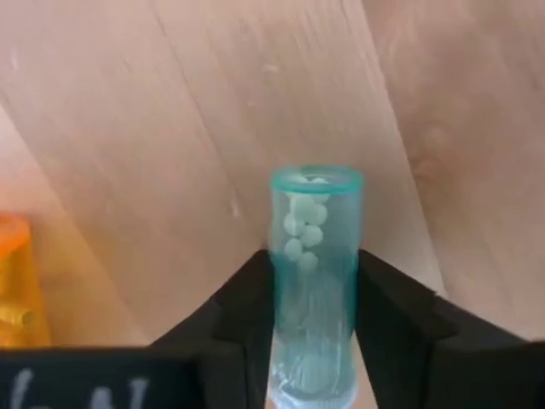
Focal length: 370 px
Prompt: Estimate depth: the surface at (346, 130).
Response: The camera sees the surface at (346, 130) at a depth of 0.103m.

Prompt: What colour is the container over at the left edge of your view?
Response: Orange

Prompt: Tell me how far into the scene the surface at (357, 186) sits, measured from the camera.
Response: The range from the camera to the surface at (357, 186) is 0.096m.

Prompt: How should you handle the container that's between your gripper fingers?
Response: Grip it gently and keep it upright so the small white pieces inside don't spill out.

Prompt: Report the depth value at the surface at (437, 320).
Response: The camera sees the surface at (437, 320) at a depth of 0.062m.

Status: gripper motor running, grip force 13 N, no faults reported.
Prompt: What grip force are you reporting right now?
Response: 13 N

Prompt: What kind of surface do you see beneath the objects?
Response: A wooden surface

